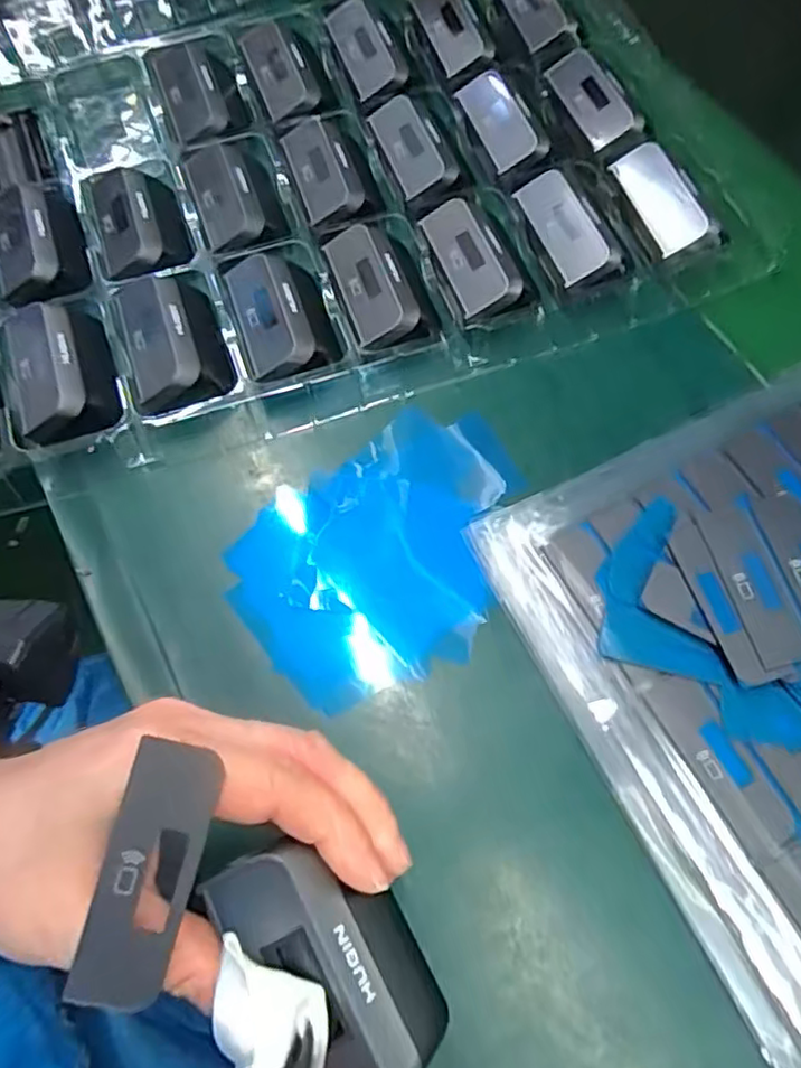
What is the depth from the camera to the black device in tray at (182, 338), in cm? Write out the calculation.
Edge pixels: (151, 276), (191, 405)
Physical size across the line of sight ≈ 7.1 cm
Size in pixels = √((191 − 151)² + (405 − 276)²) = 135 px
Focal length ≈ 700 px
Depth = focal length × physical size ÷ size in pixels = 700 × 7.1 ÷ 135 = 36.8 cm
